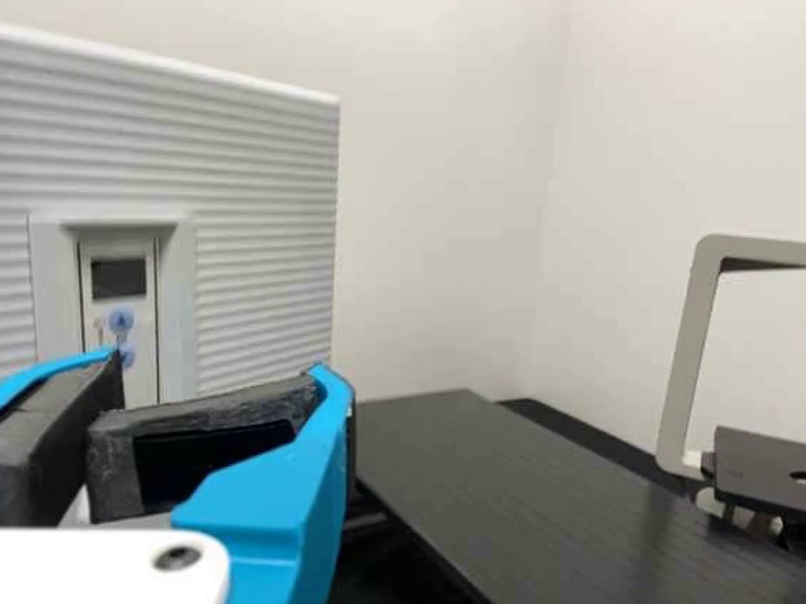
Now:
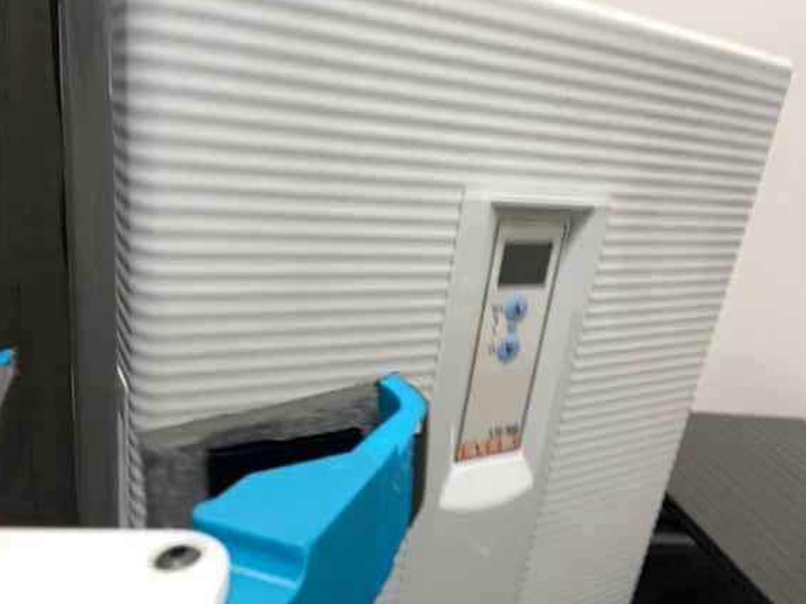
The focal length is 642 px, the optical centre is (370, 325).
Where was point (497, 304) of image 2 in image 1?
[98, 316]
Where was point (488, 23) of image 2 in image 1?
[17, 66]
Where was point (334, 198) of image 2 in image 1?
out of view
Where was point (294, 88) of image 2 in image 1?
out of view
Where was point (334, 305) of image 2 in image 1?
out of view
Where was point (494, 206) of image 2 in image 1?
[66, 227]
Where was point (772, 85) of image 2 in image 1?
[325, 117]
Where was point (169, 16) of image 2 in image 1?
out of view
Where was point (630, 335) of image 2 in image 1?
[249, 332]
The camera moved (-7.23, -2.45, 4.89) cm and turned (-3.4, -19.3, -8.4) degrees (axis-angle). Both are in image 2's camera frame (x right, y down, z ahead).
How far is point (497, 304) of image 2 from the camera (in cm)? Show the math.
Same point in image 1: (98, 316)
Lens distortion: small
With the camera's turn undone = (98, 316) rotated by (3.4, 19.3, 8.4) degrees = (334, 258)
Disparity in x = 334 − 497 = -163 px
Pixels from centre = 334 − 370 = -36 px
Depth = (focal length × move right − pixels from centre × move ahead) / disparity = (642 × (-7.23) − (-36) × 4.89) / (-163) = (-4641.66 − (-176.04)) / (-163) = -4465.62 / (-163) = 27.4 cm
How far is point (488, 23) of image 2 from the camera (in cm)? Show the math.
Same point in image 1: (17, 66)
Lens distortion: small
With the camera's turn undone = (17, 66) rotated by (3.4, 19.3, 8.4) degrees = (296, 20)
Disparity in x = 296 − 488 = -192 px
Pixels from centre = 296 − 370 = -74 px
Depth = (focal length × move right − pixels from centre × move ahead) / disparity = (642 × (-7.23) − (-74) × 4.89) / (-192) = (-4641.66 − (-361.86)) / (-192) = -4279.8 / (-192) = 22.3 cm
